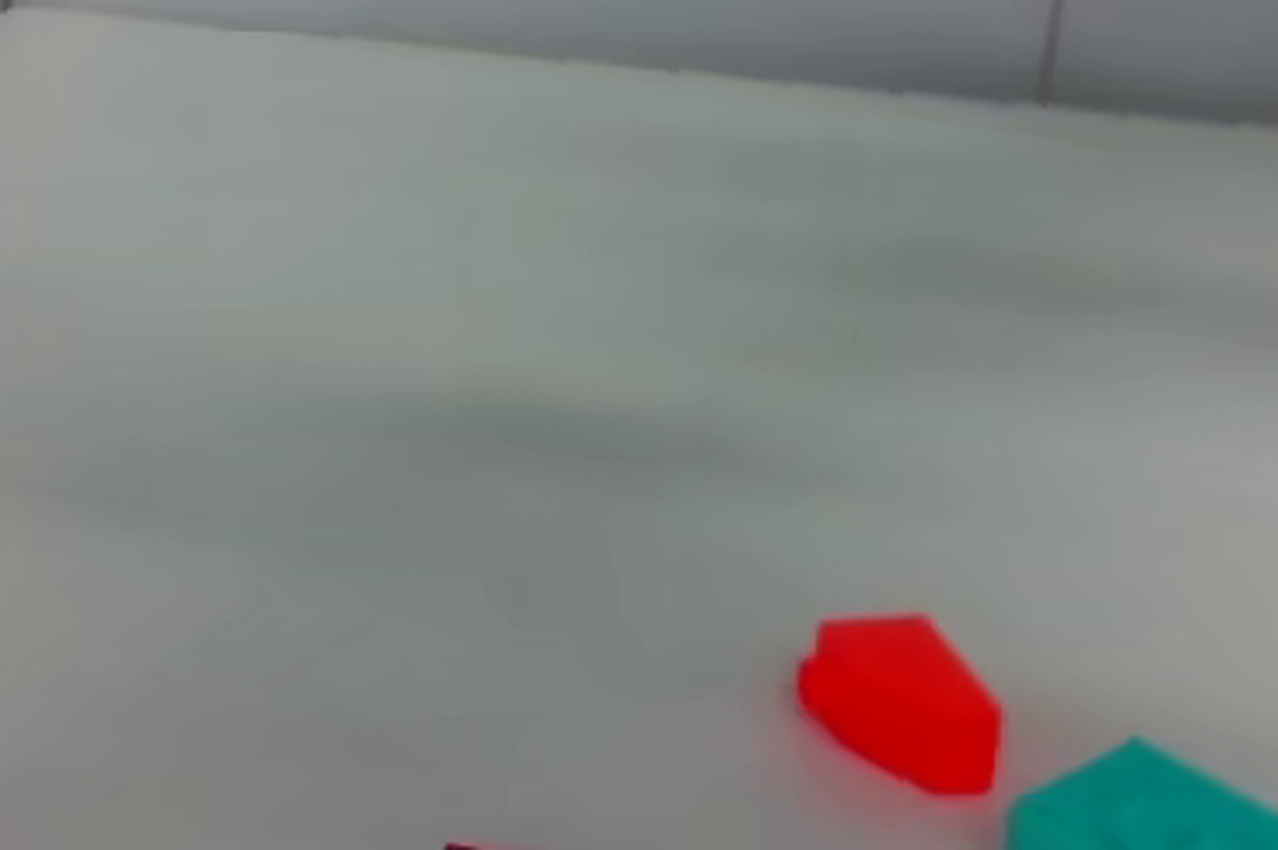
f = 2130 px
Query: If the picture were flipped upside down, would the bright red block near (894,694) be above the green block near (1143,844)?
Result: no
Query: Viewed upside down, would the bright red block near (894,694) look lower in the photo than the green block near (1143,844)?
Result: yes
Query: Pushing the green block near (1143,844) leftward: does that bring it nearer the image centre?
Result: yes
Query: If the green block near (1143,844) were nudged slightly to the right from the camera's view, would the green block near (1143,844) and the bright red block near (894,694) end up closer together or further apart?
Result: further apart
